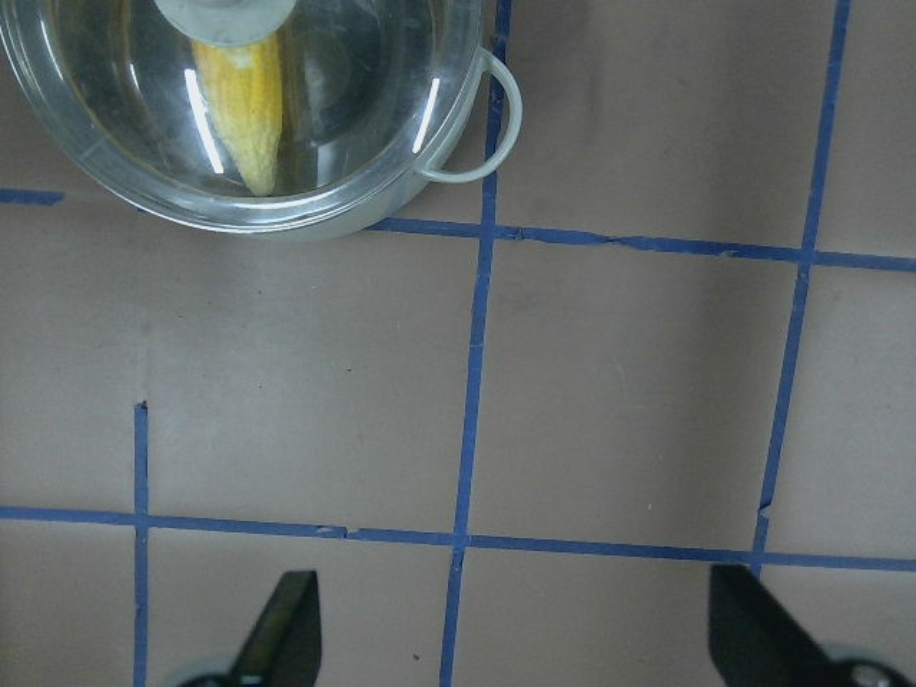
Prompt: How far ahead along the tool axis is the lid at (223,132) from the TCP?
Response: About 23 centimeters.

Prompt: How far is the fingertip position from the corn at (239,78)?
Response: About 32 centimeters.

Prompt: Figure out whether the lid at (223,132) lies left or right of the hand.
Response: Left.

